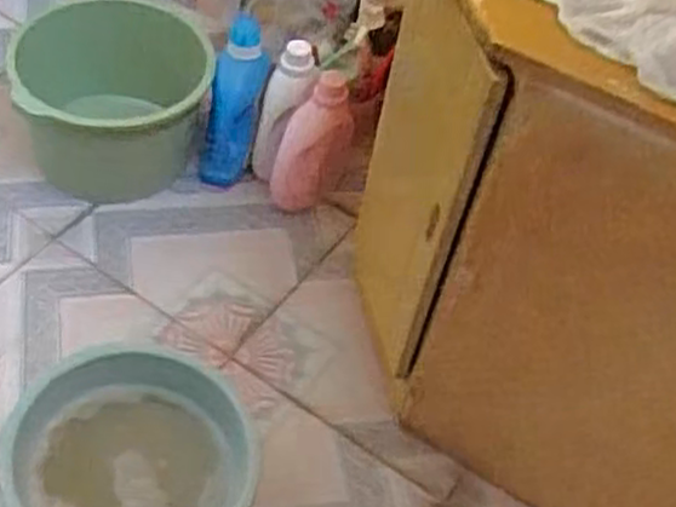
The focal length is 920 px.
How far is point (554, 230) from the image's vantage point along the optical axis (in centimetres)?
108.3

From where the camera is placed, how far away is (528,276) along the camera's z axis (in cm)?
116.0

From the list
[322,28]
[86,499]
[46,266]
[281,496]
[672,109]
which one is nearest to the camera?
[672,109]

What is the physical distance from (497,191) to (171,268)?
682mm

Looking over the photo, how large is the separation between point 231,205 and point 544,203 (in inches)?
28.82

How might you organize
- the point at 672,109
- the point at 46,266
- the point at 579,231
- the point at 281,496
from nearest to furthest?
the point at 672,109, the point at 579,231, the point at 281,496, the point at 46,266

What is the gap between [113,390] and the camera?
1358 millimetres

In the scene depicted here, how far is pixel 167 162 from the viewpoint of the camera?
1.58m

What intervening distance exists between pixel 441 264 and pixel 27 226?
784mm

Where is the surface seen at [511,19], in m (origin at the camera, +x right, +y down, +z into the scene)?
(0.193, -0.263, 1.059)

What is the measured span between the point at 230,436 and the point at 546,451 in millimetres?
435

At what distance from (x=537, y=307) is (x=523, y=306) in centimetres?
1.8

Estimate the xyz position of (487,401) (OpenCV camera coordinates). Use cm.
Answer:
(20.5, 20.6, 132.9)

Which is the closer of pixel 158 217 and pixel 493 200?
pixel 493 200

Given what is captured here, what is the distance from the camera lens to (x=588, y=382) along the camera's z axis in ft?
3.96

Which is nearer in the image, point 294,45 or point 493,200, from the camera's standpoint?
point 493,200

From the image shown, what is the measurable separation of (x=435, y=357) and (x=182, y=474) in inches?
15.71

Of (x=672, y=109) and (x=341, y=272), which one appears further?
(x=341, y=272)

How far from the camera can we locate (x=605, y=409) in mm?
1205

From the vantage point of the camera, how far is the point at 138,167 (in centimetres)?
160.5

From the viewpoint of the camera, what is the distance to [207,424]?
52.78 inches

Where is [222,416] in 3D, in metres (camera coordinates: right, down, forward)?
(-0.170, 0.240, 1.344)

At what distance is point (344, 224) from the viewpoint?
5.377ft
